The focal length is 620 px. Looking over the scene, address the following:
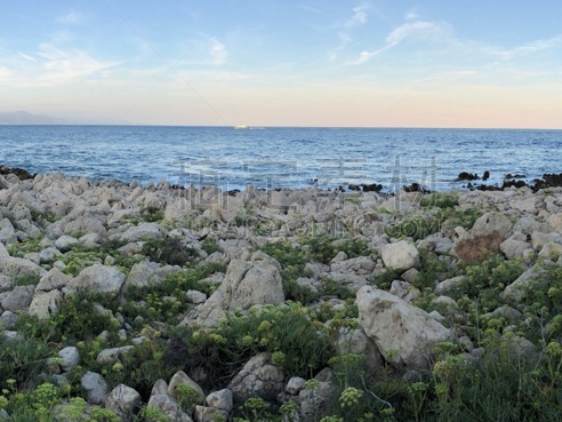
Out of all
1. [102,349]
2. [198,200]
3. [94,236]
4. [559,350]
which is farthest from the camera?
[198,200]

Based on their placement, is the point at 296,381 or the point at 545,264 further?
the point at 545,264

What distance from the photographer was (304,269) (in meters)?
8.56

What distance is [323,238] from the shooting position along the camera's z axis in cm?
1056

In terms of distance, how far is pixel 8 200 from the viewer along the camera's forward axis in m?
12.6

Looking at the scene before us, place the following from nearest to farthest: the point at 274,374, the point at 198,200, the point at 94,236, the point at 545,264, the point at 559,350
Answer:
the point at 559,350
the point at 274,374
the point at 545,264
the point at 94,236
the point at 198,200

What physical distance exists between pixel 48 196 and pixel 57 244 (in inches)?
191

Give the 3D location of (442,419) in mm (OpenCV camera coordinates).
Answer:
(945, 1214, 3635)

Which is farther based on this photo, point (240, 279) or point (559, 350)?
point (240, 279)

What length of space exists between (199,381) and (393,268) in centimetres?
412

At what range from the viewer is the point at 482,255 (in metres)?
8.29

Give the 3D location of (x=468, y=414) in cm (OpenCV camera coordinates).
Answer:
(114, 123, 375)

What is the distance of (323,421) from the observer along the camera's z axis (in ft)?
11.6

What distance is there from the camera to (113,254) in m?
9.03

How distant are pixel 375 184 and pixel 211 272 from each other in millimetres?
16519

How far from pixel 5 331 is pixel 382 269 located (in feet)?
15.9

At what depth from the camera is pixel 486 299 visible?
6.47 m

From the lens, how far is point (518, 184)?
23.4m

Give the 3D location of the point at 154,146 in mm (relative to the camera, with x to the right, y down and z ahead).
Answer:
(-12834, -6531, 64062)

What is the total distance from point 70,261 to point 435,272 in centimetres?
471

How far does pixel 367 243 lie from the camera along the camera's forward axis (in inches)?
406

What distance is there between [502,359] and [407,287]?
11.0 ft
